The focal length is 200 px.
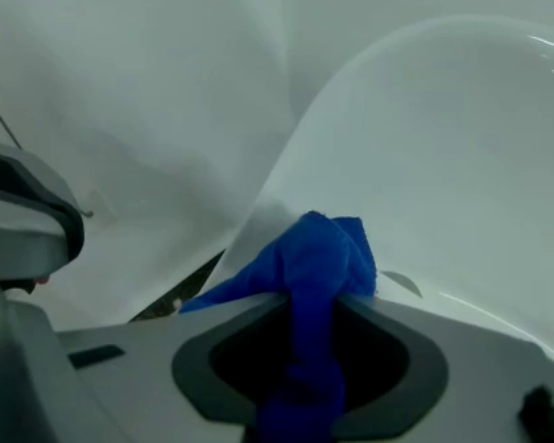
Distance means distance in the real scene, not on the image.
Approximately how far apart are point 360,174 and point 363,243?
5.5 cm

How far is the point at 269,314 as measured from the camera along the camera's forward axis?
0.284 feet

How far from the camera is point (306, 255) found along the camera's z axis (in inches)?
4.17

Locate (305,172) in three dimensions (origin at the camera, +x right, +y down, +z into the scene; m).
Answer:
(0.022, -0.039, 0.153)

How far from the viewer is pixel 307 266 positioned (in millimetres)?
104

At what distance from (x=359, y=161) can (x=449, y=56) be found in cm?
9.3

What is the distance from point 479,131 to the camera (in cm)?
7.3

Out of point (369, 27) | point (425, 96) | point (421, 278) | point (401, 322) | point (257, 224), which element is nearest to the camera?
point (401, 322)

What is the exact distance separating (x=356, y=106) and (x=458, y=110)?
0.068m

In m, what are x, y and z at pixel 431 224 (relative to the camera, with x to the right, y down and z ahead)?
(0.111, 0.006, 0.118)

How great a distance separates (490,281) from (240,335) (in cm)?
16.6

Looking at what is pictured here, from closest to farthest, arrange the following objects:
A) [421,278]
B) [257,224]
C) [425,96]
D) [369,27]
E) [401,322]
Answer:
[401,322]
[425,96]
[421,278]
[257,224]
[369,27]

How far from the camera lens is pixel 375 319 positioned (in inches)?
2.76

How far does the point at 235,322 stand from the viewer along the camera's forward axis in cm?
7.6

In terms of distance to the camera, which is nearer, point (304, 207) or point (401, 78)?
point (401, 78)

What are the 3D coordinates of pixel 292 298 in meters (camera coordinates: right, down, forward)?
(0.007, 0.040, 0.103)

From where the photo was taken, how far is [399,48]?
0.081 metres

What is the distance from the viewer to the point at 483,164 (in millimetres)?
79

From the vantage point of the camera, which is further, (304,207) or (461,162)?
(304,207)

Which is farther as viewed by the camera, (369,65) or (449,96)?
(369,65)

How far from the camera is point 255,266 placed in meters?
0.123

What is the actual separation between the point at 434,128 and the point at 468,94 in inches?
1.21

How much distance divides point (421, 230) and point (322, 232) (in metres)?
0.083
